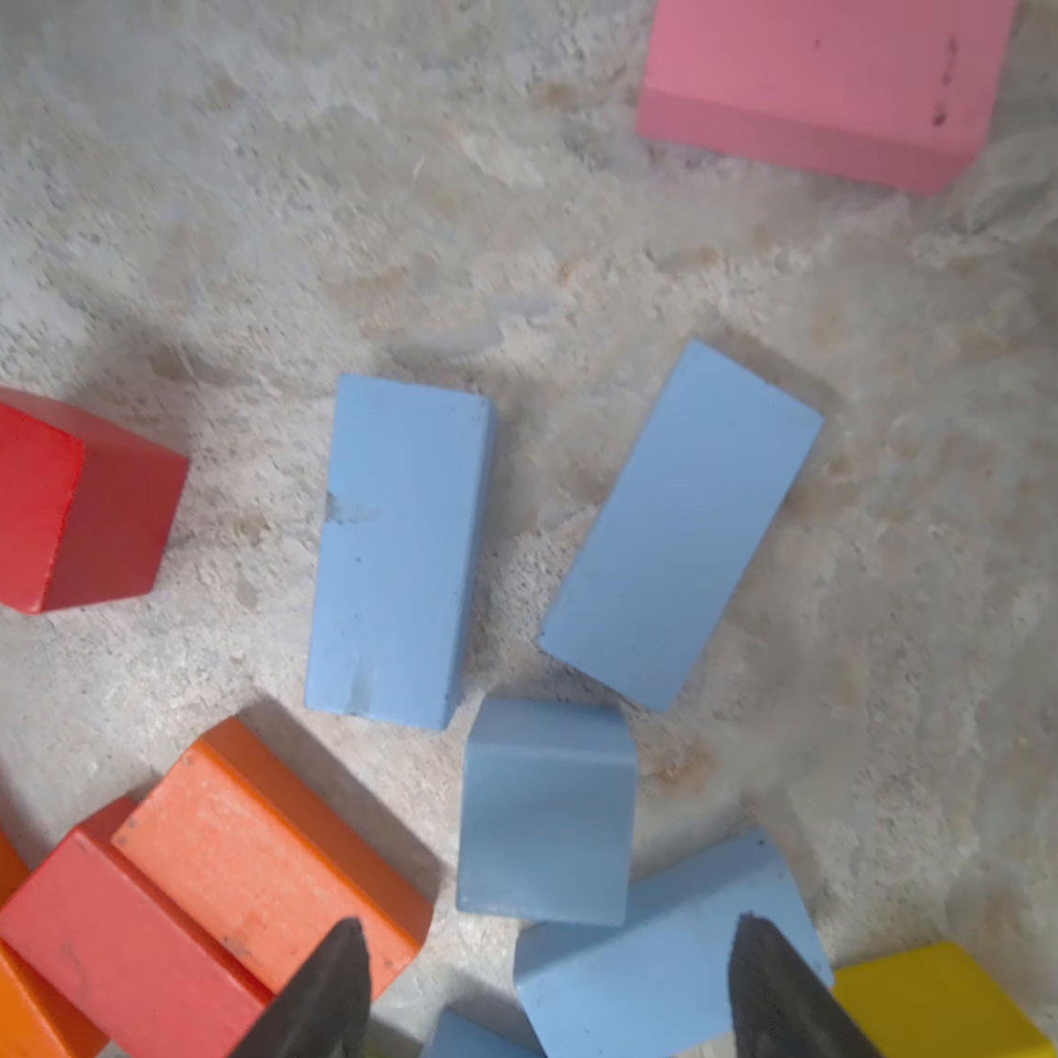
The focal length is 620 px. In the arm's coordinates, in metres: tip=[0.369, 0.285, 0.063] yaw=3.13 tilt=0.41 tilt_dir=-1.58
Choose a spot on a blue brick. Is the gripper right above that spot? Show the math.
Blue brick: pixel (650, 973)
Going straight down, the gripper lands at: (554, 882)
Error right in the image ≈ 0.019 m
Error up in the image ≈ -0.026 m
Image right, in the arm's axes = (cos(yaw), sin(yaw)) = (cos(3.13), sin(3.13)) = (-1.000, 0.012)
Image up, in the arm's axes = (-sin(yaw), cos(yaw)) = (-0.012, -1.000)
Move = error right × image right + error up × image up = 0.019 × (-1.000, 0.012) + (-0.026) × (-0.012, -1.000) = (-0.019, 0.026) m
Target = tip + move = (0.369, 0.285) + (-0.019, 0.026) = (0.350, 0.311) m
Distance to move = √((-0.019)² + 0.026²) = 0.032 m
Lined up (within 0.02 m)? 0.032 ≥ 0.02, so no
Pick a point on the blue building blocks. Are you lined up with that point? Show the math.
Blue building blocks: pixel (399, 548)
Going straight down, the gripper lands at: (554, 882)
Error right in the image ≈ -0.031 m
Error up in the image ≈ 0.056 m
Image right, in the arm's axes = (cos(yaw), sin(yaw)) = (cos(3.13), sin(3.13)) = (-1.000, 0.012)
Image up, in the arm's axes = (-sin(yaw), cos(yaw)) = (-0.012, -1.000)
Move = error right × image right + error up × image up = -0.031 × (-1.000, 0.012) + 0.056 × (-0.012, -1.000) = (0.030, -0.056) m
Target = tip + move = (0.369, 0.285) + (0.030, -0.056) = (0.399, 0.229) m
Distance to move = √(0.030² + (-0.056)²) = 0.064 m
Lined up (within 0.02 m)? 0.064 ≥ 0.02, so no
